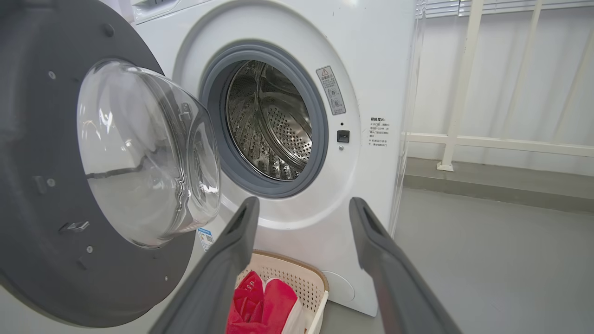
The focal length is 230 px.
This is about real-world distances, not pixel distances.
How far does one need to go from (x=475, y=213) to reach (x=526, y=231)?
0.162 metres

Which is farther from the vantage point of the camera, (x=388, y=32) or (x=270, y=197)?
(x=270, y=197)

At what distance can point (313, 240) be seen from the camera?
49.8 centimetres

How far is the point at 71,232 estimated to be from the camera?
205 mm

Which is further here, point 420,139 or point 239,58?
point 420,139

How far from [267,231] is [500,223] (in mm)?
882

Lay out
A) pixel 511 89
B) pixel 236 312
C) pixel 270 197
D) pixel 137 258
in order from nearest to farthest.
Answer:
pixel 137 258 < pixel 236 312 < pixel 270 197 < pixel 511 89

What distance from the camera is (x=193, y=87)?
0.516 metres

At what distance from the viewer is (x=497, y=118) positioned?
959 mm

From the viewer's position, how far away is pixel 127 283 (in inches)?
10.20

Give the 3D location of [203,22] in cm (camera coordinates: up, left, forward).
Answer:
(27.1, 17.0, 42.9)

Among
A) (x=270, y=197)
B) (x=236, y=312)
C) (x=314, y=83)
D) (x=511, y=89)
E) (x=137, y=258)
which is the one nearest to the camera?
(x=137, y=258)

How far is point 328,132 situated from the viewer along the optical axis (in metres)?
0.412

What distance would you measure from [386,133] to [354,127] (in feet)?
0.183

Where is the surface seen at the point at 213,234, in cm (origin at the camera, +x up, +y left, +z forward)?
(-20.7, 23.4, 66.5)

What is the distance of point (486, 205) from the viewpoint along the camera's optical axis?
3.051 feet

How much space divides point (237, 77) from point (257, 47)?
6.96 inches

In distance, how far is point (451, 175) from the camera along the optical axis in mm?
1018

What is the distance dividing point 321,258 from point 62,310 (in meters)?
0.423

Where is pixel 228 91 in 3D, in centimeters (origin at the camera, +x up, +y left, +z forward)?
(17.7, 15.6, 54.5)

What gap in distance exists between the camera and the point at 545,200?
2.954ft

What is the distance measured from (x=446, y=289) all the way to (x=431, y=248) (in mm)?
165
